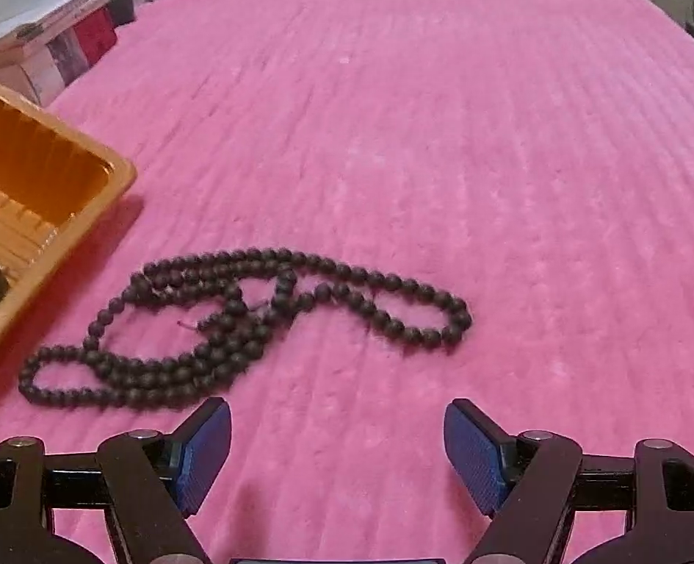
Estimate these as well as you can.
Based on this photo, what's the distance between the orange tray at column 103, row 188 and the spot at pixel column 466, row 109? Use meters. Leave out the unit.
0.251
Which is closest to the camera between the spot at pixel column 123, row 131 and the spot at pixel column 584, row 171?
spot at pixel column 584, row 171
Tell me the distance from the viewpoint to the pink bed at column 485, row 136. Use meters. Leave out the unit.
0.337
